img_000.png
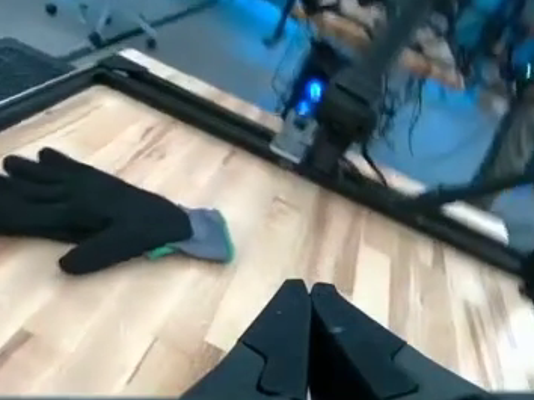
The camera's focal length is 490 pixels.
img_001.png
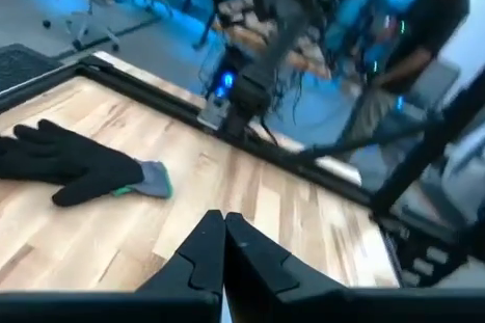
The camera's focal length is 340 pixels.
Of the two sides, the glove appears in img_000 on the left.
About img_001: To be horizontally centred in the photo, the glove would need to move right.
